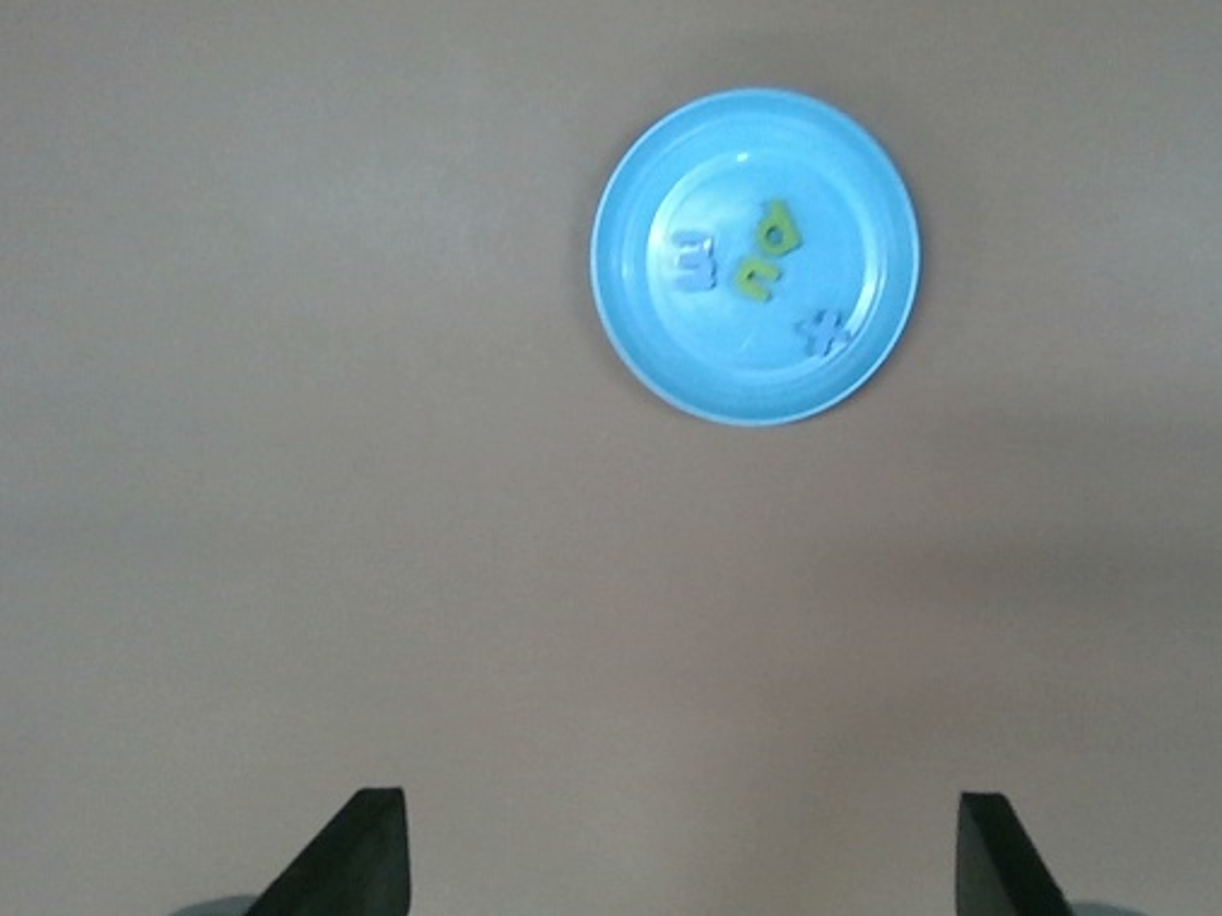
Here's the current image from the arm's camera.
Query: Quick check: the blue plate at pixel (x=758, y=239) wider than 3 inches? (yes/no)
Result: yes
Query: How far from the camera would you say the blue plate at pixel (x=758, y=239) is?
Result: 22.8 inches
